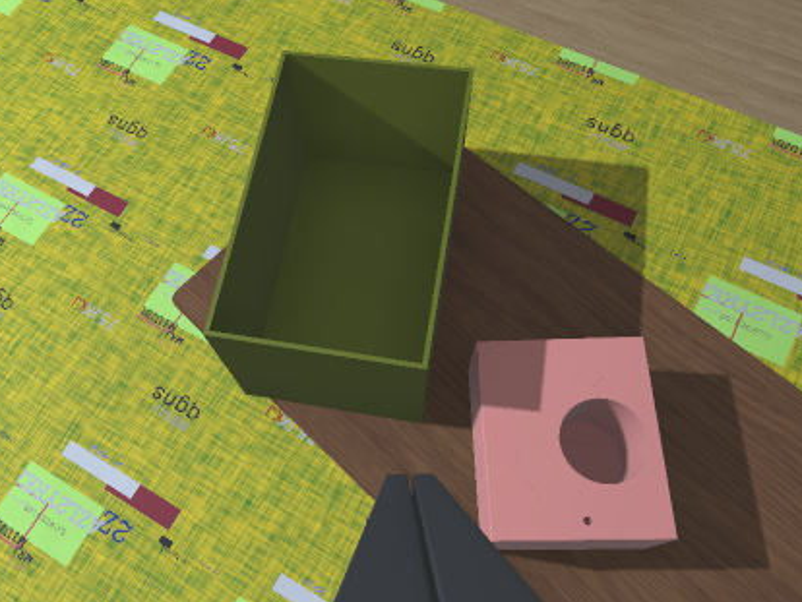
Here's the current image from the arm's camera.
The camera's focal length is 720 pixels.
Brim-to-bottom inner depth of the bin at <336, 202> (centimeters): 10.4 cm
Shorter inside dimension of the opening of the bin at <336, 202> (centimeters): 10.9 cm
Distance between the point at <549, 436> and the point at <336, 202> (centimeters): 22.4 cm
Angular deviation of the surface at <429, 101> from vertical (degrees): 0 deg
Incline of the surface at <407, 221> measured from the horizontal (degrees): 0 deg
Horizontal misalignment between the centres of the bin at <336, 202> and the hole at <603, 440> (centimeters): 18.2 cm
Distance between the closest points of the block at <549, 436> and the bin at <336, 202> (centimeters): 2.4 cm
